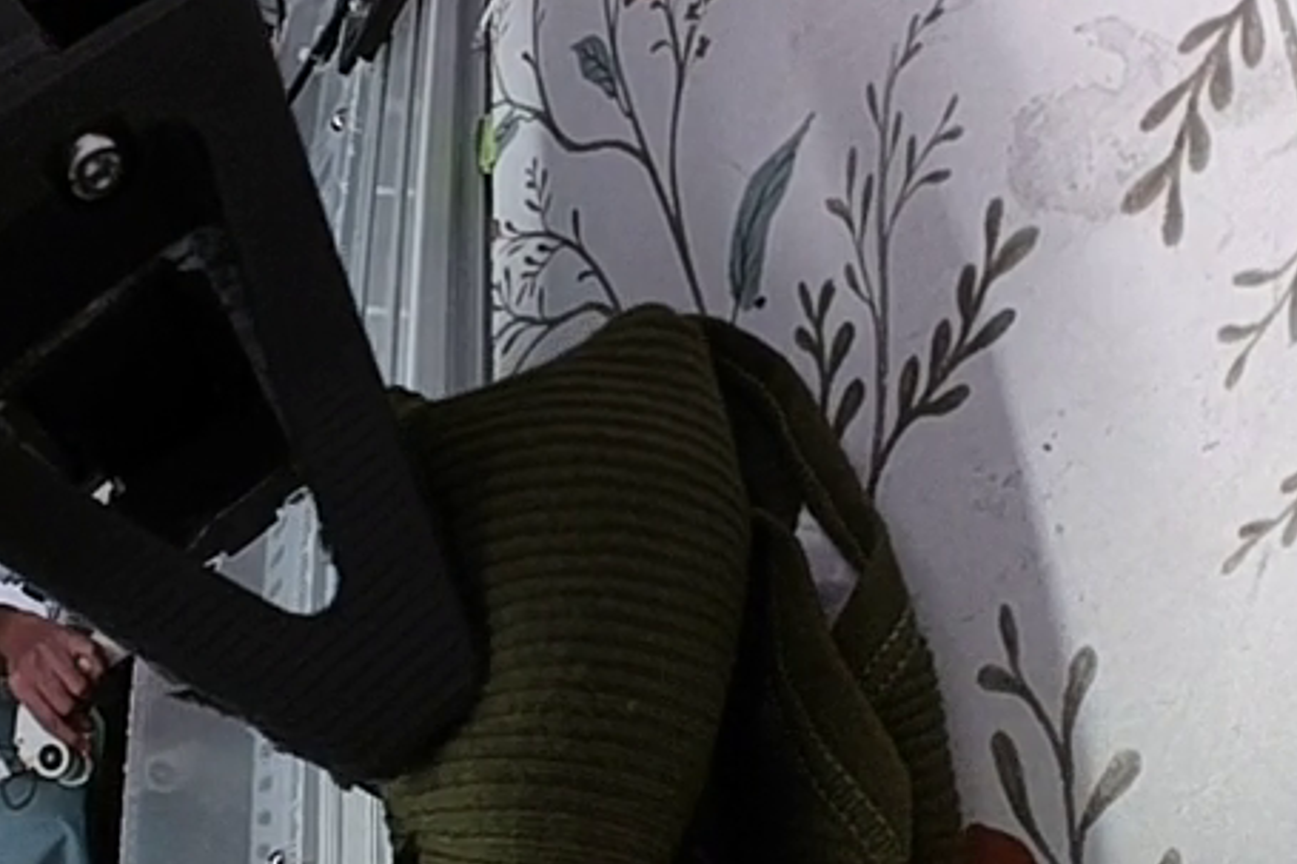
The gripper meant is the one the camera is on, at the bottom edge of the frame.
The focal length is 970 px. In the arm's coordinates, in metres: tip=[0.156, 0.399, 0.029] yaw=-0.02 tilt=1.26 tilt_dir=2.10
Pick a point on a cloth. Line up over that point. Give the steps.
Cloth: pixel (685, 831)
Where the gripper would land: (748, 842)
Offset right in the picture ≈ 0.022 m, after correcting for the viewing angle (in raw pixels, the point is left of the landing spot)
Offset up in the picture ≈ 0.000 m
Picture right, in the arm's axes = (cos(yaw), sin(yaw)) = (cos(-0.02), sin(-0.02)) = (1.000, -0.020)
Picture up, in the arm's axes = (-sin(yaw), cos(yaw)) = (0.020, 1.000)
Move = offset right × picture right + offset up × picture up = 0.022 × (1.000, -0.020) + 0.000 × (0.020, 1.000) = (0.022, 0.000) m
Target = tip + move = (0.156, 0.399) + (0.022, 0.000) = (0.178, 0.399) m
Length of the move = √(0.022² + 0.000²) = 0.022 m
Lined up already (within 0.02 m)? 0.022 ≥ 0.02, so no
